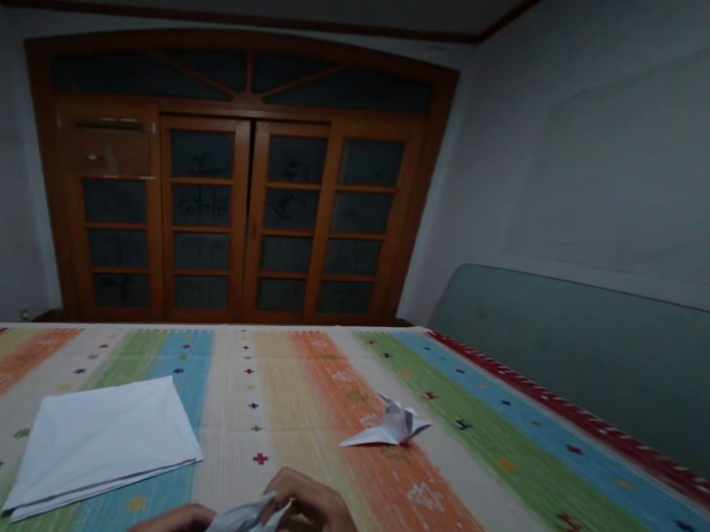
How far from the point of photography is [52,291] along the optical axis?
5.648 ft

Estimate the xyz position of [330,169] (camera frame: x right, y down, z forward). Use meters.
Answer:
(-0.171, -0.846, 2.105)

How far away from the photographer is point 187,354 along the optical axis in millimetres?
629

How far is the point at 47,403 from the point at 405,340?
33.68 inches

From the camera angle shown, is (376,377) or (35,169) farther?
(35,169)

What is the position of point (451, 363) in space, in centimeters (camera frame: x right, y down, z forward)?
(22.2, 31.8, 85.2)

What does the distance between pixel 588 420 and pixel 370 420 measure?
43.2 cm

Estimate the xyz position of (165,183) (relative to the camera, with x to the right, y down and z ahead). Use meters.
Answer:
(-1.238, -0.750, 1.805)

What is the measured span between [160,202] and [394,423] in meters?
2.118

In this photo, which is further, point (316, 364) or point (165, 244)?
point (165, 244)

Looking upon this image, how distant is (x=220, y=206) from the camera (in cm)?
200.6

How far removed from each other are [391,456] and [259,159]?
2.100 metres

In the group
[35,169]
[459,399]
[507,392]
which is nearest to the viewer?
[459,399]

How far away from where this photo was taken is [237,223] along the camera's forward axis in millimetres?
2068

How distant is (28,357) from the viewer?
18.64 inches

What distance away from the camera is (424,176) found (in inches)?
93.33

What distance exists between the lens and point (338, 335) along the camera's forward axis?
902mm

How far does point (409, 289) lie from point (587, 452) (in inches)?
81.99

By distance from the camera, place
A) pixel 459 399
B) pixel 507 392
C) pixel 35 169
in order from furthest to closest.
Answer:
pixel 35 169, pixel 507 392, pixel 459 399

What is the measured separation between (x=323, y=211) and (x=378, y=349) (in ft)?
5.373

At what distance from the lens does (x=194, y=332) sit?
74.4 cm

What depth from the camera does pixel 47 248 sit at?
1.608 meters
